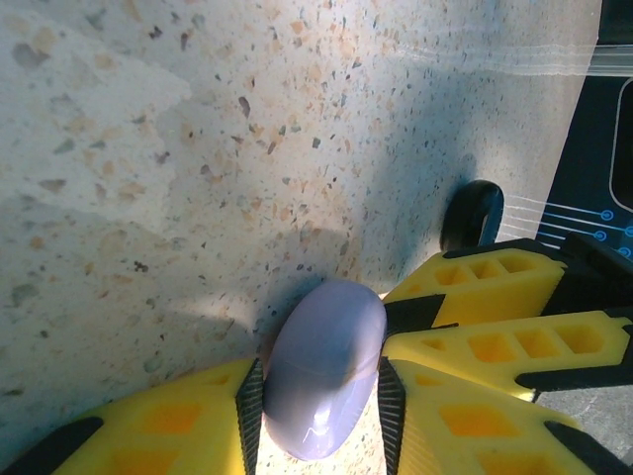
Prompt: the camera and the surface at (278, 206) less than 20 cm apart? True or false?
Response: true

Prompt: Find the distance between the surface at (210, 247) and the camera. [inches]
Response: Somewhere near 3.1 in.

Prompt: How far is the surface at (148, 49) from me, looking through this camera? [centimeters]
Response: About 5.8 cm.

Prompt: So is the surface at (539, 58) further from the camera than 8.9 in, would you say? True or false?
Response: true

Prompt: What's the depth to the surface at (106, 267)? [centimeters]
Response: The depth is 6.2 cm.

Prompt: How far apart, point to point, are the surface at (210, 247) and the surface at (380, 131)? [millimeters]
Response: Somewhere around 70 mm.

